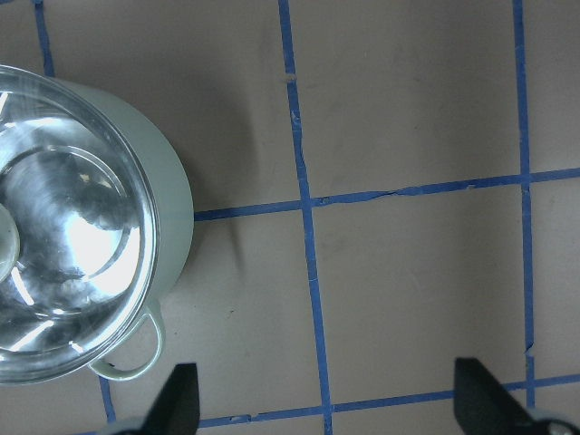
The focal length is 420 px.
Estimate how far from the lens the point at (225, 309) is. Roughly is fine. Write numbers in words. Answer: four hundred sixty millimetres
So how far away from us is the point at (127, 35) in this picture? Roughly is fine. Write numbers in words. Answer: four hundred seventeen millimetres
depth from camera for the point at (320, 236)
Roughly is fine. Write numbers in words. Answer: four hundred fifty-one millimetres
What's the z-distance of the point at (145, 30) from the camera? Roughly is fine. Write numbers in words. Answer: four hundred seventeen millimetres
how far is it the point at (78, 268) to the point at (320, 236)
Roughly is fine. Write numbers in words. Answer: two hundred forty-two millimetres
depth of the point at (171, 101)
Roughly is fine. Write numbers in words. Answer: four hundred twenty-eight millimetres
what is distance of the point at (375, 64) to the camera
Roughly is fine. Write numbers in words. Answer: four hundred twenty-seven millimetres
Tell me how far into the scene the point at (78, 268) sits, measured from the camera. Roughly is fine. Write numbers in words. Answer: four hundred one millimetres
